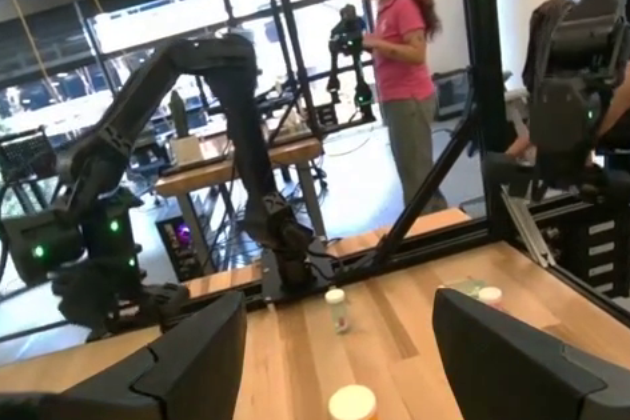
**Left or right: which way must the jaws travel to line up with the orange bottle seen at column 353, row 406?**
Right, as far as I can tell.

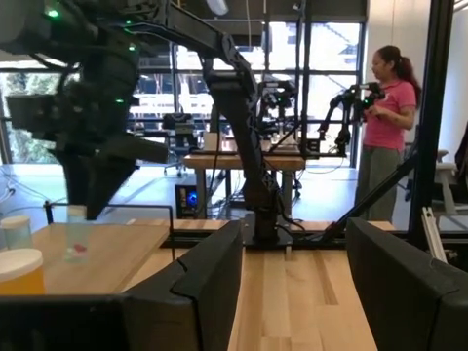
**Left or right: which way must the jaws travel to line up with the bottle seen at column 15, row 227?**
Left, as far as I can tell.

